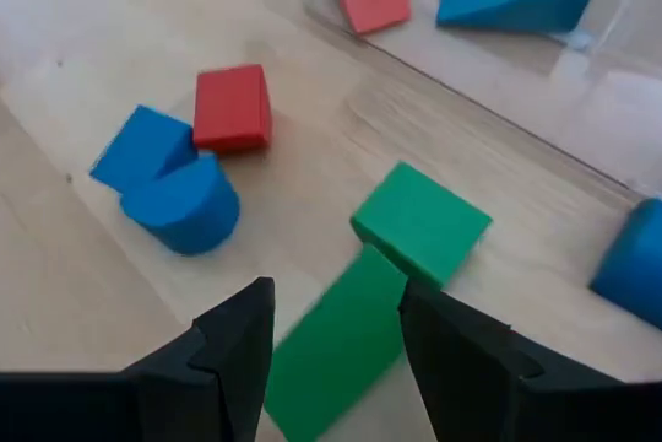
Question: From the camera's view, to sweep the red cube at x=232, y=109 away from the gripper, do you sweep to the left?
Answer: Yes.

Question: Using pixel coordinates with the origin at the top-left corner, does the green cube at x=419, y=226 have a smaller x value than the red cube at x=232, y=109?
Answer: No.

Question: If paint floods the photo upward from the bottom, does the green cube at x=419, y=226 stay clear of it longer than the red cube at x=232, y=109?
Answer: No.

